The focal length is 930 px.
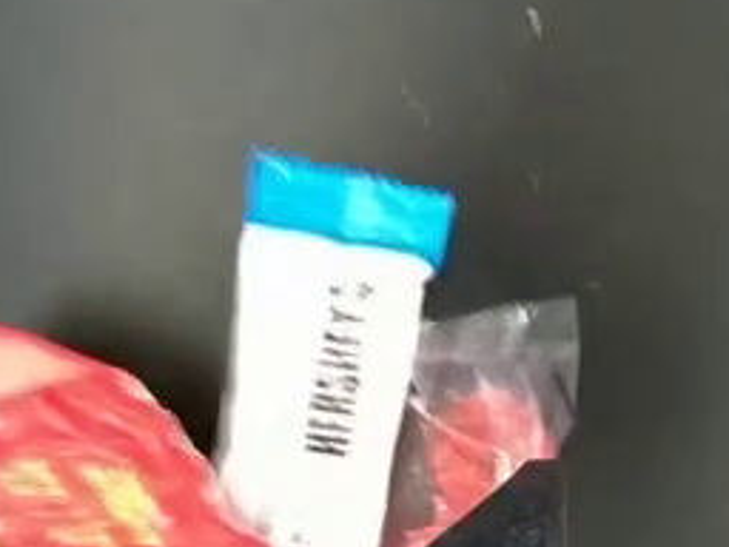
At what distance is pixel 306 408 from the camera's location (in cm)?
15.9

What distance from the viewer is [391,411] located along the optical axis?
15.9cm

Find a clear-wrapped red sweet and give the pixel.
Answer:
(479, 391)

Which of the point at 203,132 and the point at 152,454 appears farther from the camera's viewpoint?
the point at 203,132

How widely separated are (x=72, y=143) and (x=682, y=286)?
10.8 cm

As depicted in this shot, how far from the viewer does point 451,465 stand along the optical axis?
0.524 feet

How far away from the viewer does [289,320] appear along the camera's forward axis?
0.16 meters

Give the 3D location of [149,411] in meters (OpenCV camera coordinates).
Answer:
(-0.031, 0.021, 0.143)

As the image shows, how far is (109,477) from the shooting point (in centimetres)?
14.6

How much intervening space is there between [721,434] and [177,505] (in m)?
0.10

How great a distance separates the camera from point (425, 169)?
165 mm

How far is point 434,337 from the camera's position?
0.535 ft

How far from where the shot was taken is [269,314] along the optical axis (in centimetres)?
15.9

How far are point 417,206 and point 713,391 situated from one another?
0.215 ft

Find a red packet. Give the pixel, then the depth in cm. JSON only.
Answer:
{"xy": [55, 519], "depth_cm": 15.1}

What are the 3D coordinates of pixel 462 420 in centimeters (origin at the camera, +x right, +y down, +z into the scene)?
(1.7, 2.6, 16.1)

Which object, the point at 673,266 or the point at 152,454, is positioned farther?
the point at 673,266

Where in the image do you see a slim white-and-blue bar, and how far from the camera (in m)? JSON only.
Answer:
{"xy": [326, 348], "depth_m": 0.159}

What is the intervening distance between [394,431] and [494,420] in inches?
0.70
